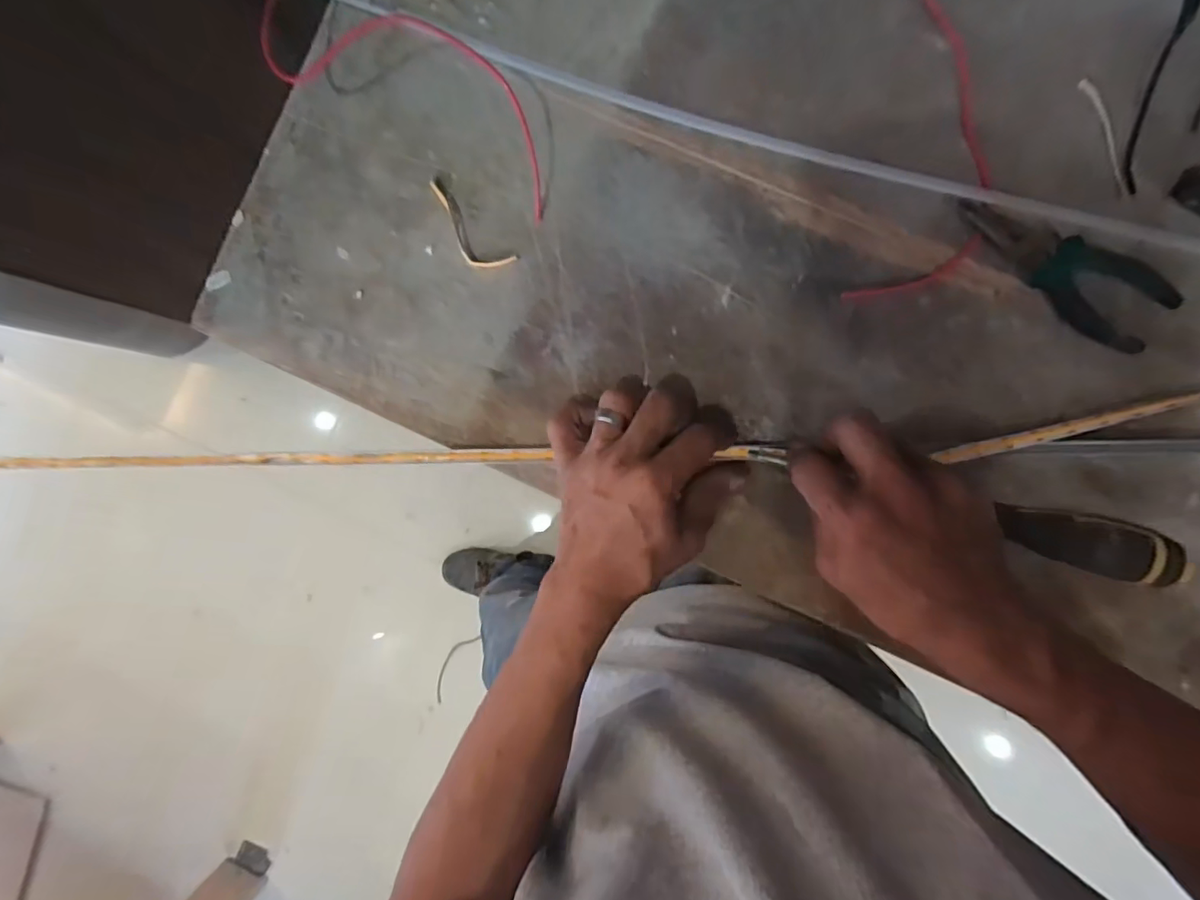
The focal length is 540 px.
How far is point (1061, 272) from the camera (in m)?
0.363
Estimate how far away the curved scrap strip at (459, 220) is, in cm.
38.6
